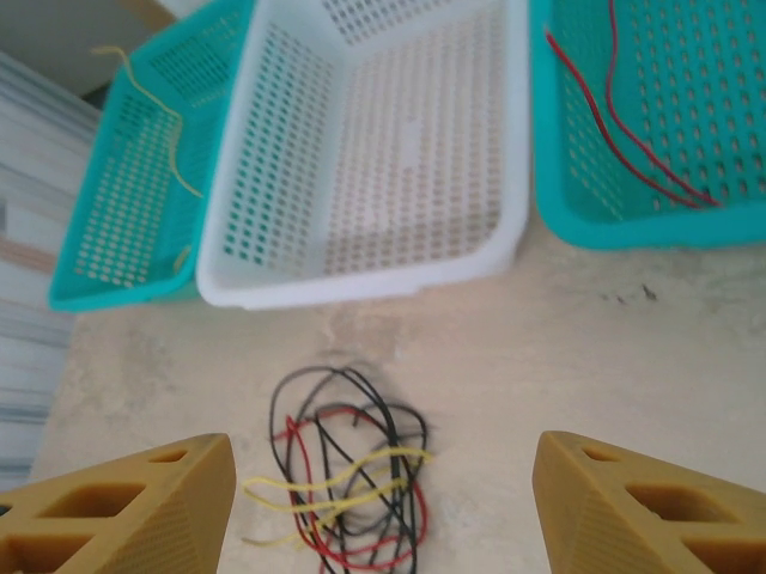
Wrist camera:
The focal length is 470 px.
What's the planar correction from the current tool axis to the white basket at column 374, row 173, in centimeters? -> left by 1.1, then down by 3.4
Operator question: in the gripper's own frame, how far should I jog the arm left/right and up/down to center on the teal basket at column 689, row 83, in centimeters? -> right by 20.4, then up by 5.2
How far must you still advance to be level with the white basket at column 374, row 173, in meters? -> 0.374
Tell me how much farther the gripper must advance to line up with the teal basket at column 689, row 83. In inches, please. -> 10.8
